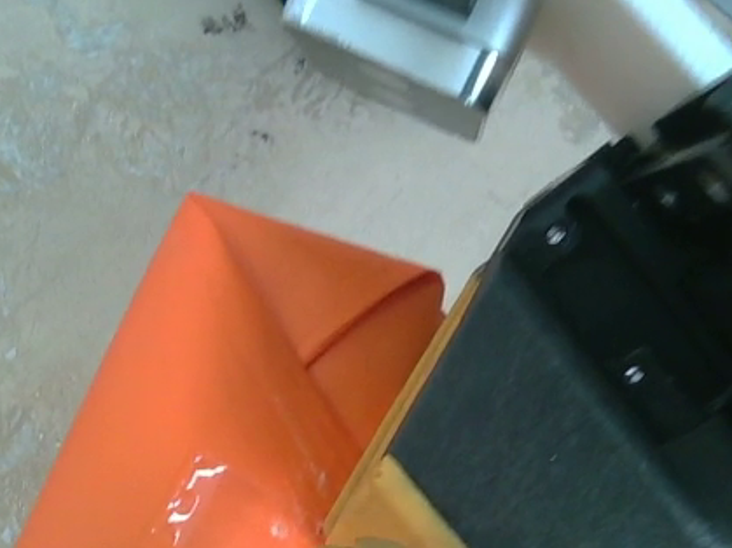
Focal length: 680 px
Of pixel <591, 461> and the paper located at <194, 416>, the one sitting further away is the paper located at <194, 416>.
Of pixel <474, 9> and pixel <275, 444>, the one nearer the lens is pixel <474, 9>.
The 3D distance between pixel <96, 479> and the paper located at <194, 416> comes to 22 mm.
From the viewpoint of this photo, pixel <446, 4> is 113 mm away.
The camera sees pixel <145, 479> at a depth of 127 mm.
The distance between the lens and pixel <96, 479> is 128 mm.
